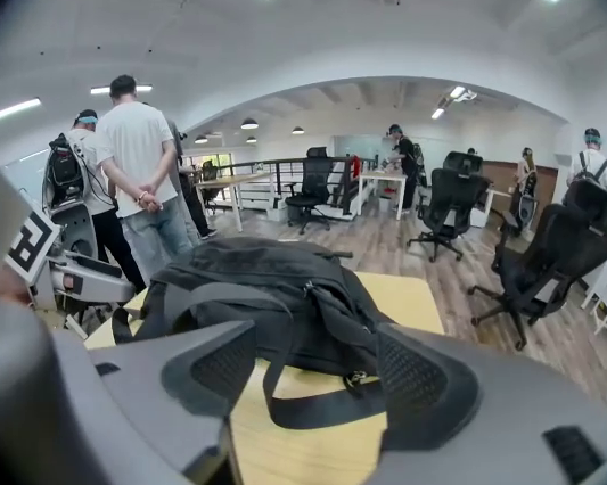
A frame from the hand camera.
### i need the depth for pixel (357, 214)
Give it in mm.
Somewhere near 3203 mm.

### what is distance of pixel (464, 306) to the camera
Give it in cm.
Around 105.4 cm.

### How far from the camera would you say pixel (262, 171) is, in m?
It's 3.048 m away.

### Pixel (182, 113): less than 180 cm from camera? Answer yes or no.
no

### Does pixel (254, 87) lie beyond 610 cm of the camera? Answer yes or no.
no

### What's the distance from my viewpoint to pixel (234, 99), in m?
It's roughly 2.817 m from the lens.

